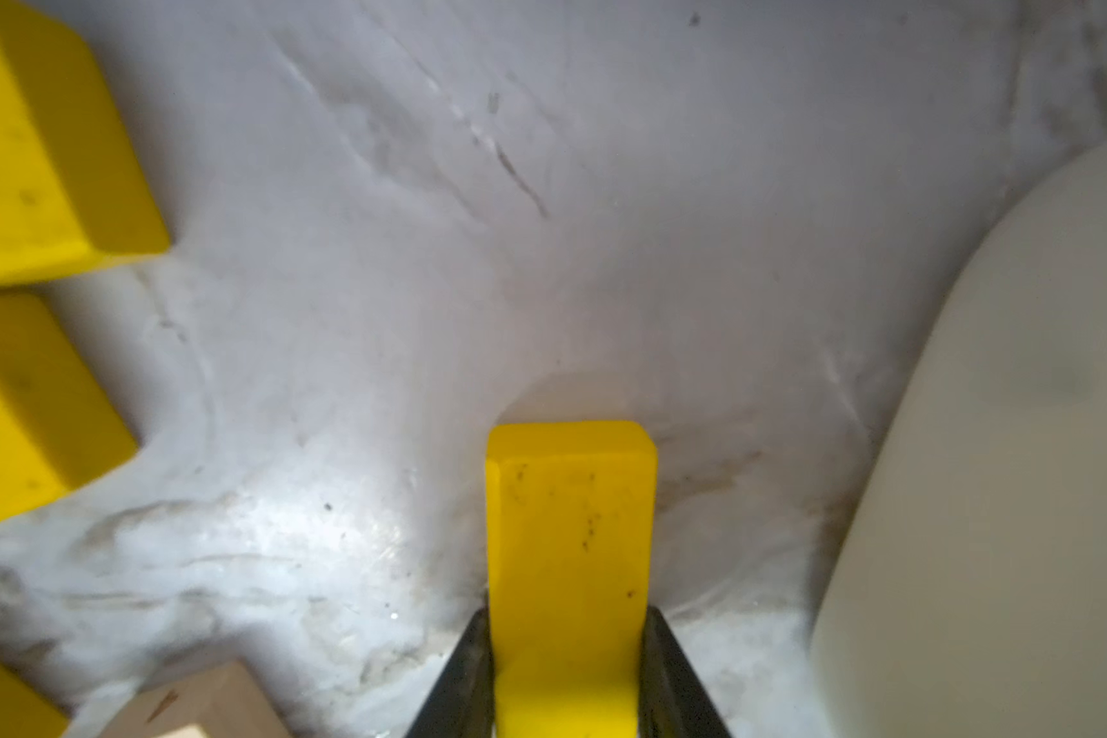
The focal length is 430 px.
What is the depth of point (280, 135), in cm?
6.8
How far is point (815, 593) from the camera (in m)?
0.10
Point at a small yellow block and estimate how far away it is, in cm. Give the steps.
Pixel: (570, 477)
Edges: (489, 598), (646, 598)
Apparent size = 646 − 489 = 157 px
Physical size ≈ 2.9 cm
Depth = focal length × physical size ÷ apparent size = 430 × 2.9 ÷ 157 = 7.9 cm
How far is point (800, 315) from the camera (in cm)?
8.5
